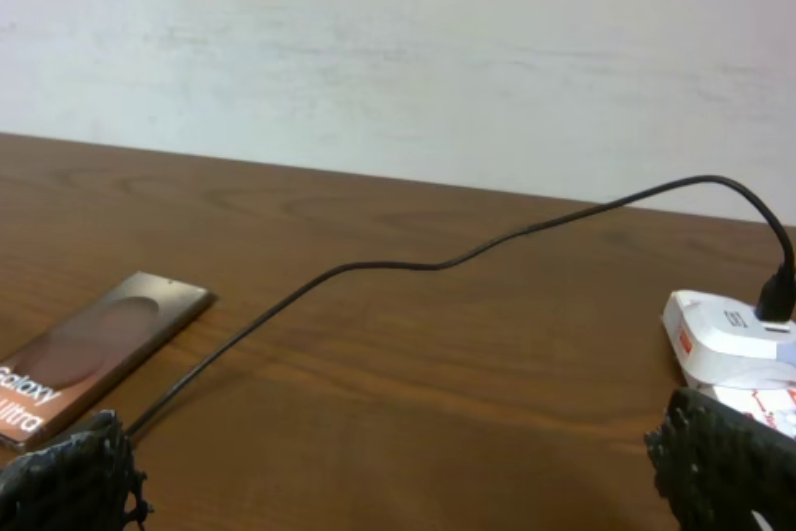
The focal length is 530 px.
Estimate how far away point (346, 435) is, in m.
0.301
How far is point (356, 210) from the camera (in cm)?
55.0
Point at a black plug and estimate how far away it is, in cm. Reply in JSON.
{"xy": [778, 297], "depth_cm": 30.5}
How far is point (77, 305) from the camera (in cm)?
39.8
